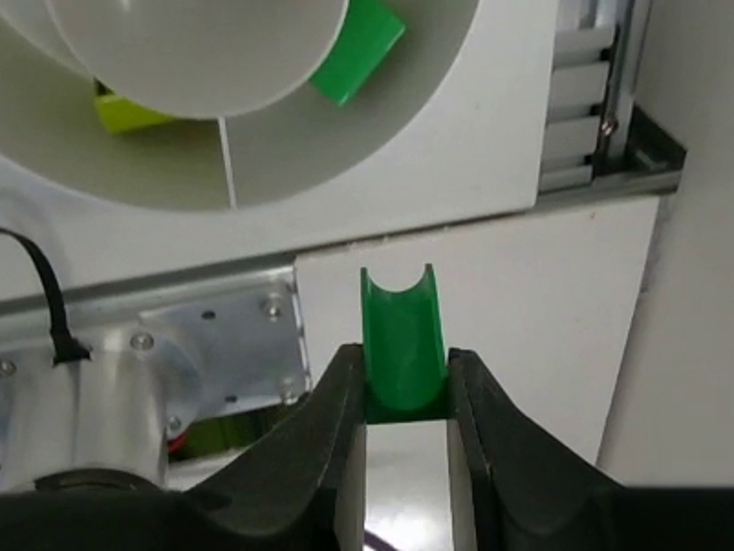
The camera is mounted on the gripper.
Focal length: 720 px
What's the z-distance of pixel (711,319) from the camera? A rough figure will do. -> about 36 cm
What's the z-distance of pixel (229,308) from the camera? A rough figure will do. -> about 35 cm
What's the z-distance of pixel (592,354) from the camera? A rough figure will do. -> about 44 cm
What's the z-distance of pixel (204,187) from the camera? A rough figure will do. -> about 22 cm
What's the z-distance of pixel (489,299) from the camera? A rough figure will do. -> about 39 cm
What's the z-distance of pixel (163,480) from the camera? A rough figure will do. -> about 32 cm
